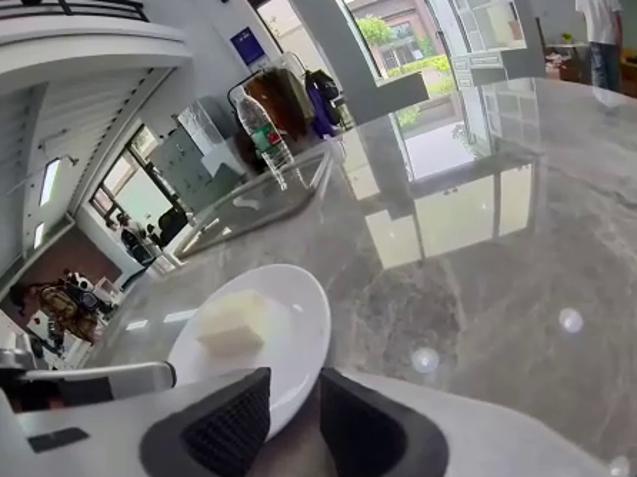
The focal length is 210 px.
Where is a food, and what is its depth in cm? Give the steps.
Pixel: (230, 327)
Opposite edges: (232, 294), (232, 354)
Size in the image = 354 - 294 = 60 px
True size ≈ 4.6 cm
Distance from the camera = focal length * true size / size in the image = 210 * 4.6 / 60 = 16.1 cm
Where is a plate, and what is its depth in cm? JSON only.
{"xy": [294, 350], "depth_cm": 13.6}
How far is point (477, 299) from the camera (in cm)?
9.5
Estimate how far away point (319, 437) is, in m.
0.086
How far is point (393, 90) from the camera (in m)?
1.235
